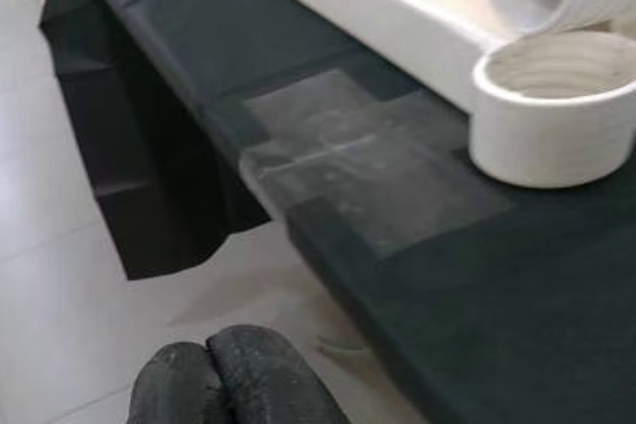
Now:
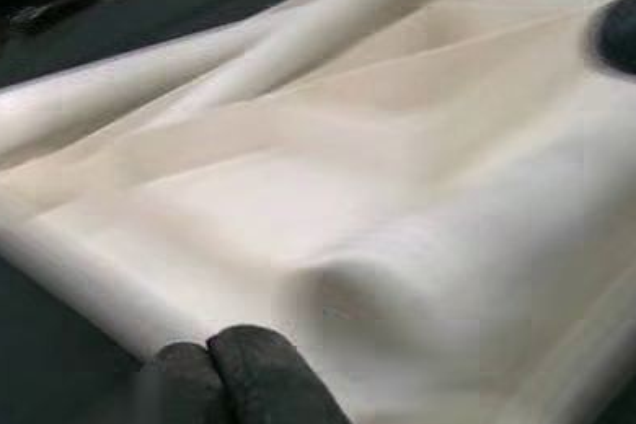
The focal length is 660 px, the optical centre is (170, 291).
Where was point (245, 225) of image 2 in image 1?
out of view
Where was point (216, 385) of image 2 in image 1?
on the gripper
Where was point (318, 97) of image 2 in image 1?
out of view
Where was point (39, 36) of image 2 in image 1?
out of view
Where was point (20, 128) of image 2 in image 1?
out of view
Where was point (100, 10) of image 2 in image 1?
out of view
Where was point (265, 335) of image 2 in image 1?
on the gripper
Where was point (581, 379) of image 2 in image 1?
out of view
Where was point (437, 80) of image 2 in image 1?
out of view
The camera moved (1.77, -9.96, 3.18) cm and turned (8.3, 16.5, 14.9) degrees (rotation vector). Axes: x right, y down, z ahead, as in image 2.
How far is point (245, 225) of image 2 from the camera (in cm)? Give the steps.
Same point in image 1: out of view, so can't triangulate
Estimated depth ~ 34.4 cm
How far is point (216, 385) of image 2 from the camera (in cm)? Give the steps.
Same point in image 1: it moves with the camera, so can't triangulate
Estimated depth ~ 7.9 cm
